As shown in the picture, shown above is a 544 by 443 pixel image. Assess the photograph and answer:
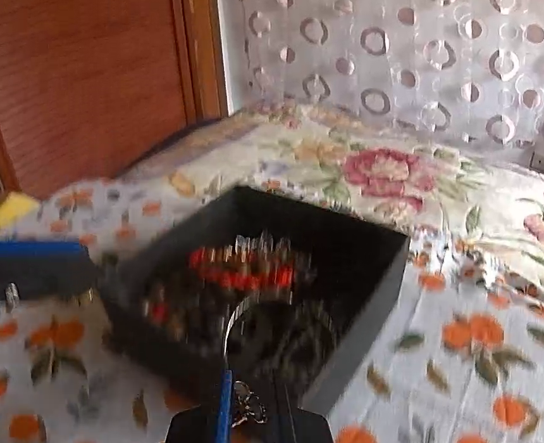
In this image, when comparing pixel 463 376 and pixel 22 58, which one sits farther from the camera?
pixel 22 58

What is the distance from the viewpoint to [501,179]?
981 millimetres

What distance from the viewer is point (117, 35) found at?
3.164 feet

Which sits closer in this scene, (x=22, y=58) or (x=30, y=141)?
(x=22, y=58)

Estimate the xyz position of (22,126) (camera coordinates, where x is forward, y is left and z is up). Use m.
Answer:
(0.777, 0.583, 0.251)

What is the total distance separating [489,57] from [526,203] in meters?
1.02

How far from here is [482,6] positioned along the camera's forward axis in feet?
4.61

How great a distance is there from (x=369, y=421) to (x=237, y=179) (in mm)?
827

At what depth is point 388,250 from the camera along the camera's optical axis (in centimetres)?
22.0

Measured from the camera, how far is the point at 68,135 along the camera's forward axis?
2.972ft

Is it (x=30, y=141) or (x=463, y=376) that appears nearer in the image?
(x=463, y=376)

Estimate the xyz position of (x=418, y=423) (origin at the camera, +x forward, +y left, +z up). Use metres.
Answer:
(0.171, -0.077, -0.100)

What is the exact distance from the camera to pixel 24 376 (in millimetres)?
201

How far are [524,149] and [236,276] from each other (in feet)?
6.38

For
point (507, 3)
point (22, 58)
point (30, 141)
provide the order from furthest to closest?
1. point (507, 3)
2. point (30, 141)
3. point (22, 58)

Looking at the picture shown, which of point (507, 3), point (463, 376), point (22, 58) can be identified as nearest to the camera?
point (463, 376)

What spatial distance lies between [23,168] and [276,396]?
3.094ft

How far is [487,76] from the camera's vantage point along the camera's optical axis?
5.135 ft

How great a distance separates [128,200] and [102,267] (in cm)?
11.0

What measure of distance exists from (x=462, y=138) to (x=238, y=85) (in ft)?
4.26

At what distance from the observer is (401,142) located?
118.3 cm

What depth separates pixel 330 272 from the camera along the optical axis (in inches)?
9.89

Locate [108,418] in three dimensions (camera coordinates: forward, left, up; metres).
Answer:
(0.179, 0.089, -0.105)
